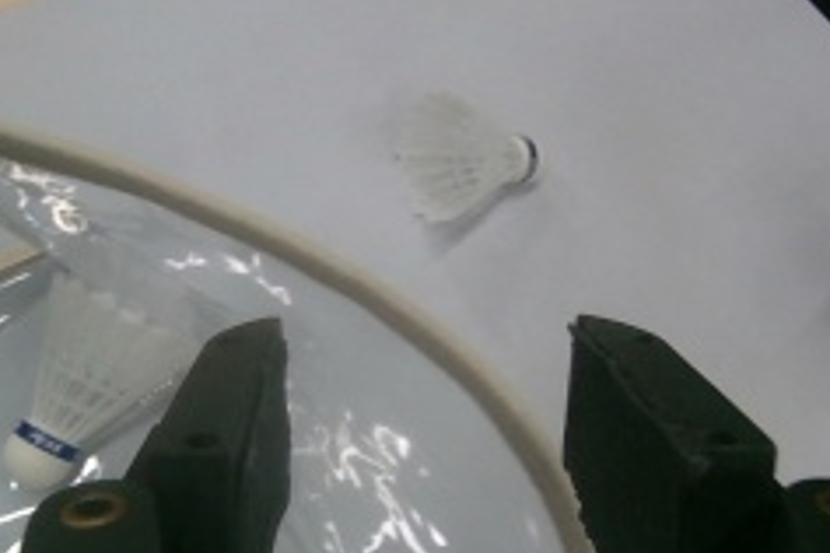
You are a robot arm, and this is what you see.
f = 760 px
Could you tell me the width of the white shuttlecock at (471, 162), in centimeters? roughly 5.9 centimeters
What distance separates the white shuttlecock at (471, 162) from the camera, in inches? roughly 16.3 inches
